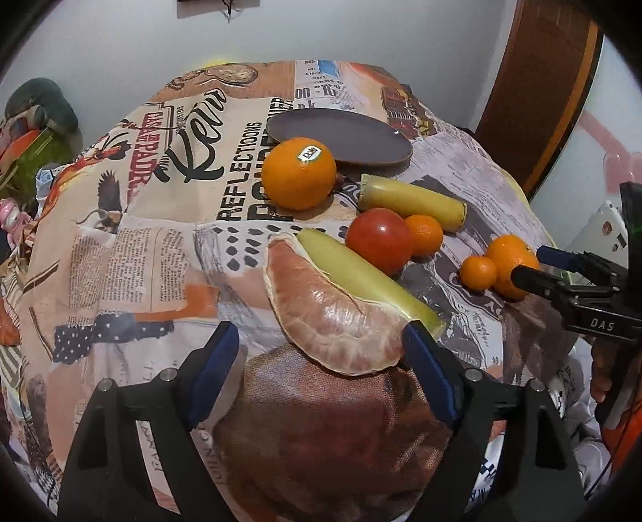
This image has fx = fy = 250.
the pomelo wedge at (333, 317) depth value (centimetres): 12.5
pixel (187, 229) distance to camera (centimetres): 19.2
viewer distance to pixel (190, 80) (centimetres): 37.8
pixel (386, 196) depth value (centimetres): 20.4
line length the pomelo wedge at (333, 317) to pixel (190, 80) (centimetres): 57.2
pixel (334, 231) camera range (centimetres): 20.9
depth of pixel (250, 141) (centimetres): 28.6
